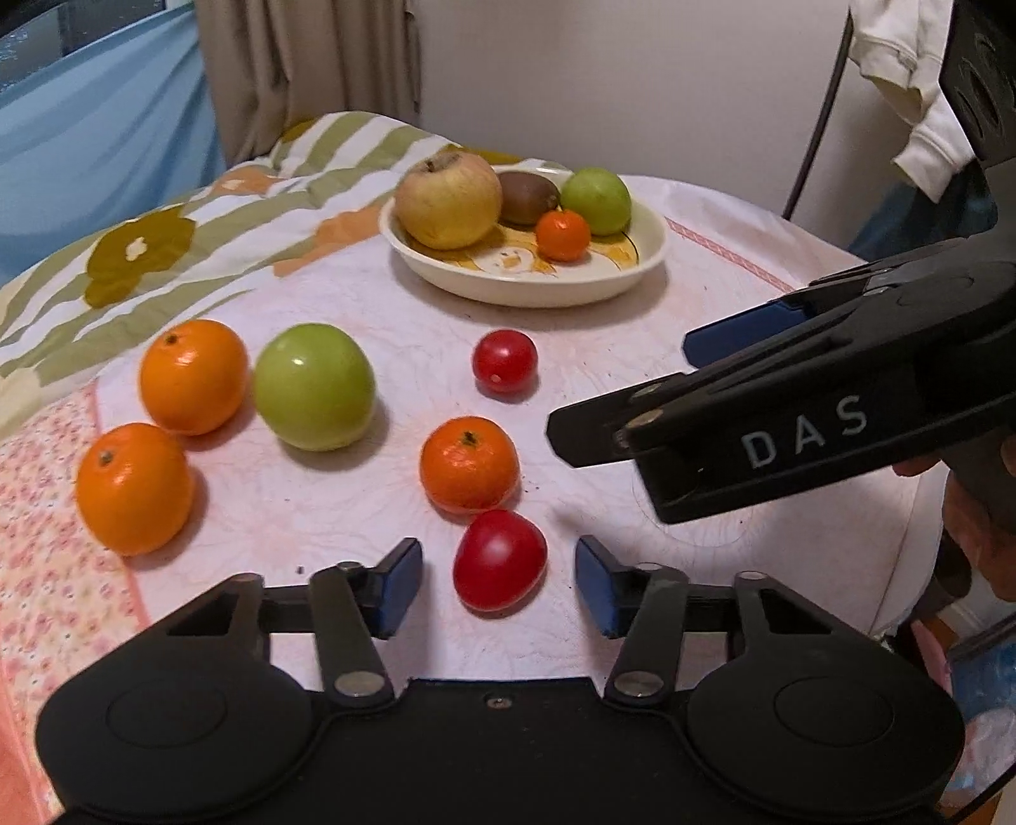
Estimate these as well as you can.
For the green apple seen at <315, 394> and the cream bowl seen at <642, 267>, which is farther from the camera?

Looks like the cream bowl.

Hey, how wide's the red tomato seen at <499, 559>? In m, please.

That'd be about 0.031 m.

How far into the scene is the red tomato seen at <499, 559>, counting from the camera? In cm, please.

Approximately 15.1 cm.

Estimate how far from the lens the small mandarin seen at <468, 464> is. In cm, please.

Its depth is about 16.8 cm.

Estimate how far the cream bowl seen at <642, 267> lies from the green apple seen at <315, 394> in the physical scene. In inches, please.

It comes to 7.4 in.

